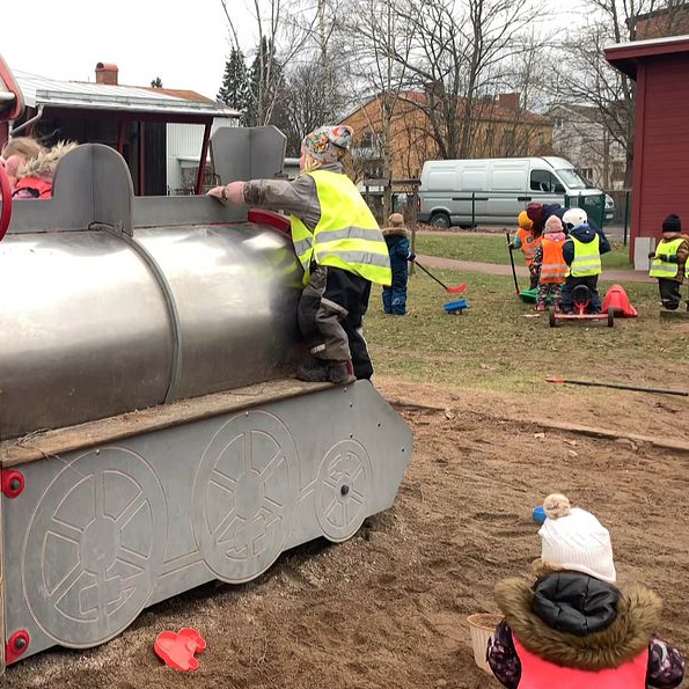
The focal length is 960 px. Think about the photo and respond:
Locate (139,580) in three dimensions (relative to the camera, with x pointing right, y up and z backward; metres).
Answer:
(-0.76, -0.88, -3.58)

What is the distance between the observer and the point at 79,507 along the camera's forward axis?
3314 millimetres

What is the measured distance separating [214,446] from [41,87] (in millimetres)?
13161

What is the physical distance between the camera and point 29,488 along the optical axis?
10.3ft

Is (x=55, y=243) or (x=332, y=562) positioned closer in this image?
(x=55, y=243)

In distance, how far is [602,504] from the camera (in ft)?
17.7

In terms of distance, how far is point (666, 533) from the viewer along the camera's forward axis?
496 cm

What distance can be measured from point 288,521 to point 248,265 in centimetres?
114

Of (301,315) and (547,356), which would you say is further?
(547,356)

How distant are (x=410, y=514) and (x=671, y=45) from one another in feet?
50.7

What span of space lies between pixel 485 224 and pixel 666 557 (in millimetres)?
28048

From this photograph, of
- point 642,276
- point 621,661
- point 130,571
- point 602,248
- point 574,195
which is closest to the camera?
point 621,661

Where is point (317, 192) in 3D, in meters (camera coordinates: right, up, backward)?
(-0.12, 0.69, -4.39)

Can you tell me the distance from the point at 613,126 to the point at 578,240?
33.6 m

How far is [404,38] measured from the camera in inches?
1504

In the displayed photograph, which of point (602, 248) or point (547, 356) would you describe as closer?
point (547, 356)

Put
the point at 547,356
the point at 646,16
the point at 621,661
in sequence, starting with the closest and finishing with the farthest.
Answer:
the point at 621,661
the point at 547,356
the point at 646,16

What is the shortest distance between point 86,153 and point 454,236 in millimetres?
24708

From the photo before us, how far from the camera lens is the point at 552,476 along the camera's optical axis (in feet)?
19.4

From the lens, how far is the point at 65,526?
327 centimetres

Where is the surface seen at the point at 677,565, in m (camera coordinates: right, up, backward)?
(1.57, -1.04, -4.53)

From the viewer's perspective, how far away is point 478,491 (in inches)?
219

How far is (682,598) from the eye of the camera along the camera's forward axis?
4.16 m
